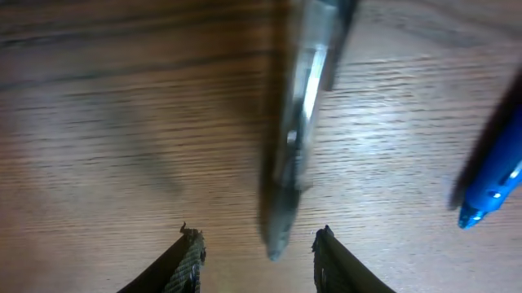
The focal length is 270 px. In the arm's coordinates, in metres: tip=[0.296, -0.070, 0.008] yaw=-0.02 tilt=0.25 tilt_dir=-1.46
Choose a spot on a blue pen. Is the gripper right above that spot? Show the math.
Blue pen: at (497, 180)
Spot straight below the gripper: (257, 200)
Offset right in the picture ≈ 0.083 m
Offset up in the picture ≈ 0.022 m
Picture right, in the arm's axes = (cos(yaw), sin(yaw)) = (cos(-0.02), sin(-0.02)) = (1.000, -0.020)
Picture up, in the arm's axes = (-sin(yaw), cos(yaw)) = (0.020, 1.000)
Move = offset right × picture right + offset up × picture up = 0.083 × (1.000, -0.020) + 0.022 × (0.020, 1.000) = (0.083, 0.020) m
Target = tip + move = (0.296, -0.070) + (0.083, 0.020) = (0.379, -0.050) m
Length of the move = √(0.083² + 0.020²) = 0.085 m
Lined up (within 0.02 m)? 0.085 ≥ 0.02, so no
